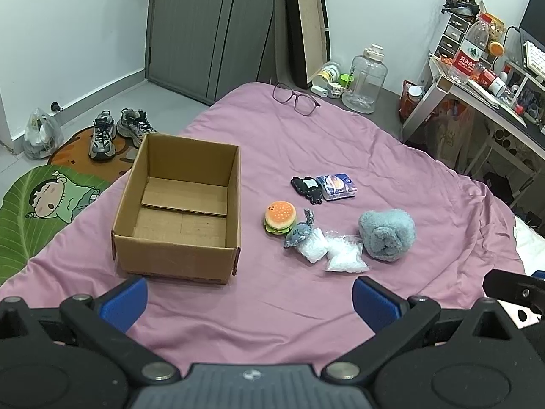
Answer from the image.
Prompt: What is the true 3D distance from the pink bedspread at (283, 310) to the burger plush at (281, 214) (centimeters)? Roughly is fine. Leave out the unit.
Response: 16

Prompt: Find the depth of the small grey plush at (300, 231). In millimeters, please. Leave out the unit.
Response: 477

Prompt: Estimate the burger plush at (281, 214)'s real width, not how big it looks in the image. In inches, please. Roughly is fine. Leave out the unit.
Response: 2

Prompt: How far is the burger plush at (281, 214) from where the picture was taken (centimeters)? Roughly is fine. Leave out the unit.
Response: 51

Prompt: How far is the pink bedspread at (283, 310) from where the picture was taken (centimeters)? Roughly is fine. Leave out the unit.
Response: 42

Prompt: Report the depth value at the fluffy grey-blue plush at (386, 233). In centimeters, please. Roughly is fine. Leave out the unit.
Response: 46

